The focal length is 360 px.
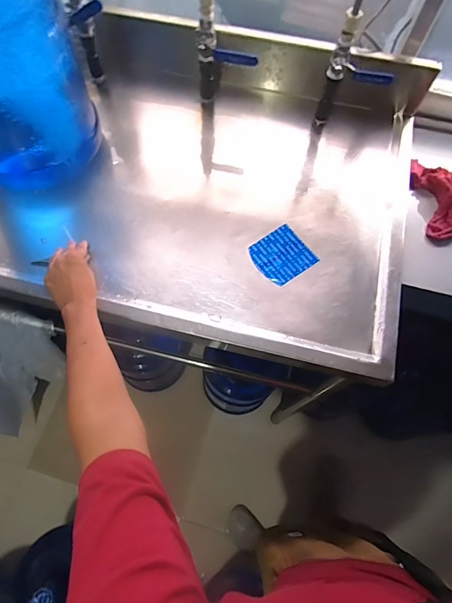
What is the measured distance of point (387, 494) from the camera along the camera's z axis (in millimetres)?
1316

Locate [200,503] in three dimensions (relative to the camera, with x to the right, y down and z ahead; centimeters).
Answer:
(-9.4, 73.9, 126.0)

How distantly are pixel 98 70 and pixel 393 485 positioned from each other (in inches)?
61.79

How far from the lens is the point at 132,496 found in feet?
0.87

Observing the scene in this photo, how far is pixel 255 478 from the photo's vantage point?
4.202 ft

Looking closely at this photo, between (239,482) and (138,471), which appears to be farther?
(239,482)

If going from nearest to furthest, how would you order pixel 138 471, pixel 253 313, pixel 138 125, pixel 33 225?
pixel 138 471 → pixel 253 313 → pixel 33 225 → pixel 138 125

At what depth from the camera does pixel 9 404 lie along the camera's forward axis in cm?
107.7

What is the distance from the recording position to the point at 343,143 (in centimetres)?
105.8

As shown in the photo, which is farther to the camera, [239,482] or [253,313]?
[239,482]

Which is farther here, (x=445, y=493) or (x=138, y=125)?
(x=445, y=493)

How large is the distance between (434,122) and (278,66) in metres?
0.45

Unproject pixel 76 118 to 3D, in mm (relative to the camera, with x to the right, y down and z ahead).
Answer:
(-268, -322, 656)

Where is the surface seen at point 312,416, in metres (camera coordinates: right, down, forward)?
(0.322, 0.433, 1.338)

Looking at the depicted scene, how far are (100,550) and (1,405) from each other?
1.02 m

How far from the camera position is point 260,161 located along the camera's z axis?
0.98 metres

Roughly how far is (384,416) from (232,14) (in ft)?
5.33

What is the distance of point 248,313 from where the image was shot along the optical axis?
24.27 inches

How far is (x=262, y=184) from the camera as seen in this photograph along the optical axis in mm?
1014

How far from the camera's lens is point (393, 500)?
1315 millimetres

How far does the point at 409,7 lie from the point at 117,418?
885 mm

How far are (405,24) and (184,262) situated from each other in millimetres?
624

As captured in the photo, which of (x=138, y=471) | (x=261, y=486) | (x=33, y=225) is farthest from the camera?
(x=261, y=486)
